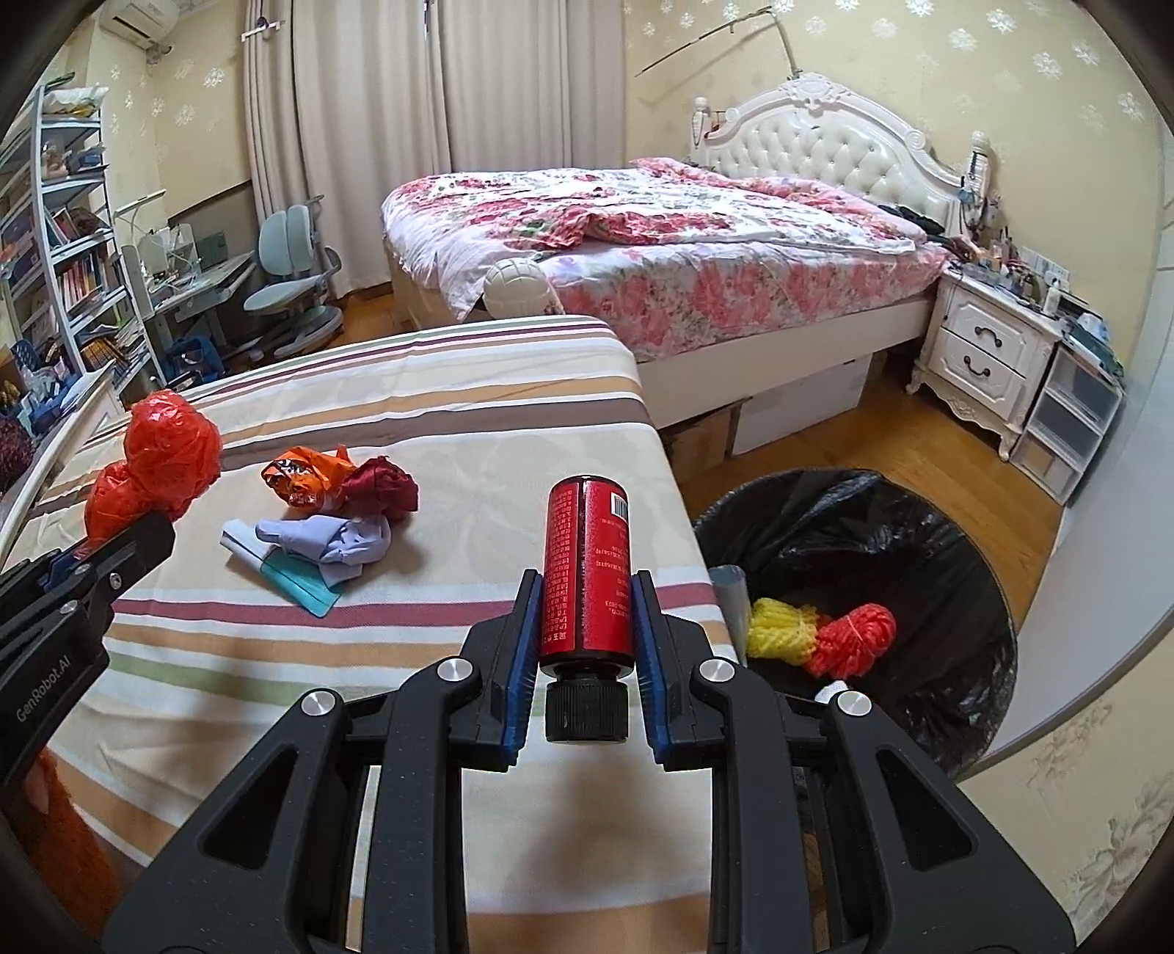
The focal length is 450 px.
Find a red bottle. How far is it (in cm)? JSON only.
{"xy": [585, 650], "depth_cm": 9.6}
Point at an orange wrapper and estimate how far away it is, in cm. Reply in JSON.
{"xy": [307, 478], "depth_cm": 19.9}
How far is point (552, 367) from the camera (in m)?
0.344
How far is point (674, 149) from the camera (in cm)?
254.7
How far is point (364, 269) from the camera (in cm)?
237.8
